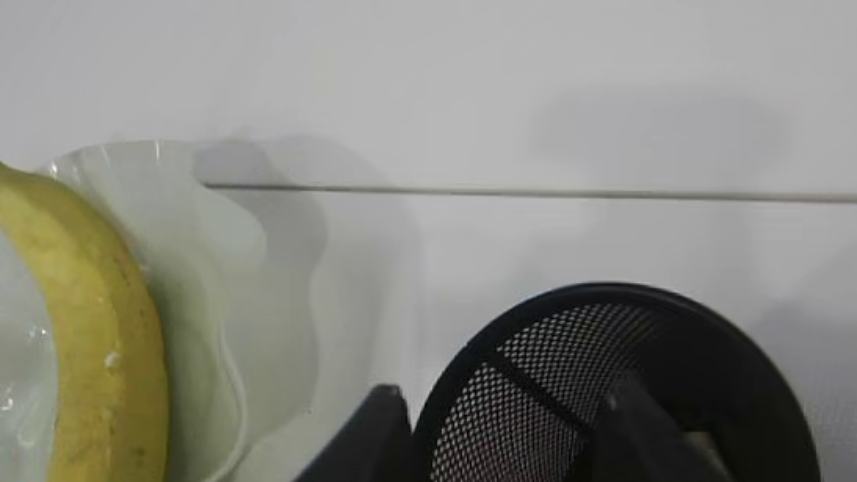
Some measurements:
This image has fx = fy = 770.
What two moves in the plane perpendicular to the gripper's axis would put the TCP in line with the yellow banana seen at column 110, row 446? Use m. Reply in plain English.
To center the yellow banana seen at column 110, row 446 on the tool axis, the gripper moves 0.141 m left and 0.114 m down.
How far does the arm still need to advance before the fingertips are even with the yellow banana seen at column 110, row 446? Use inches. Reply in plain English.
The yellow banana seen at column 110, row 446 lies ahead of the gripper tips, along the gripper axis, by 5.3 in.
